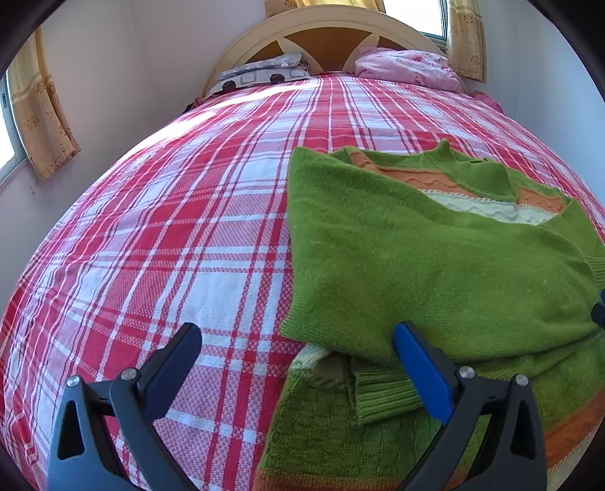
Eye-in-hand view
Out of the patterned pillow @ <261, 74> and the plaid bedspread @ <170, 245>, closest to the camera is the plaid bedspread.
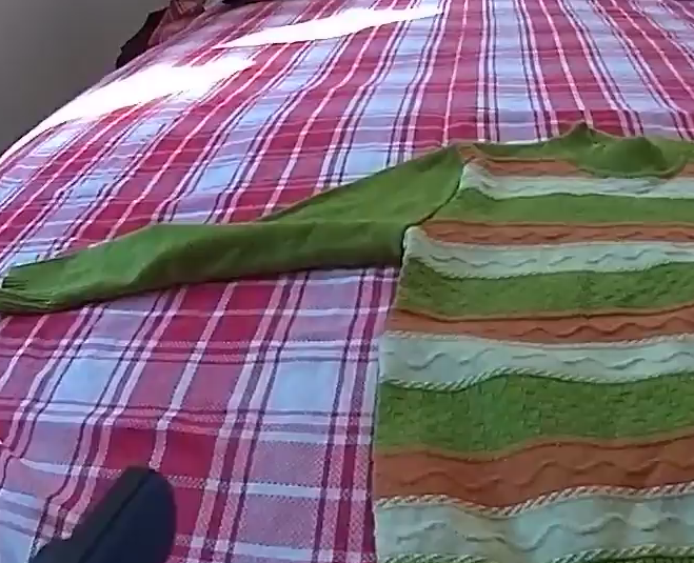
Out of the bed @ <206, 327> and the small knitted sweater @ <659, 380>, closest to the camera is the small knitted sweater.
